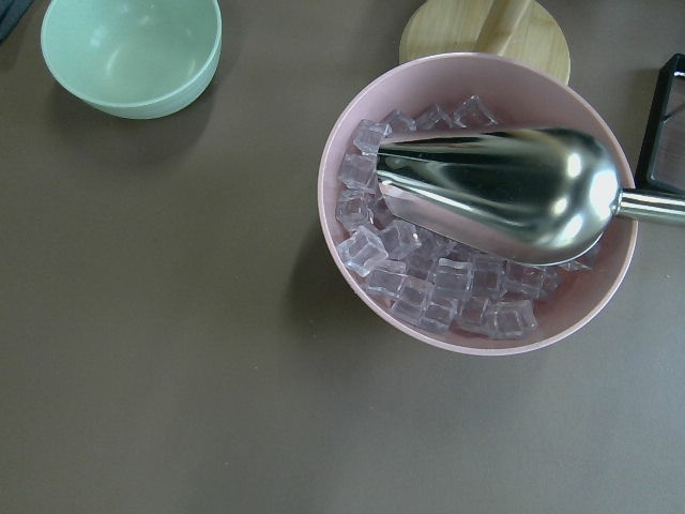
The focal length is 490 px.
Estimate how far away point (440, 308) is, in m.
0.33
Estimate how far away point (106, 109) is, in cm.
36.5
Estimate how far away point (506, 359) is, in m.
0.38
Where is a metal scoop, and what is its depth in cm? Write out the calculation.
Location: (527, 195)
Endpoints: (530, 129), (530, 263)
Size in the image = 263 − 129 = 134 px
Real size ≈ 8.3 cm
Depth = focal length × real size / size in the image = 490 × 8.3 / 134 = 30.4 cm
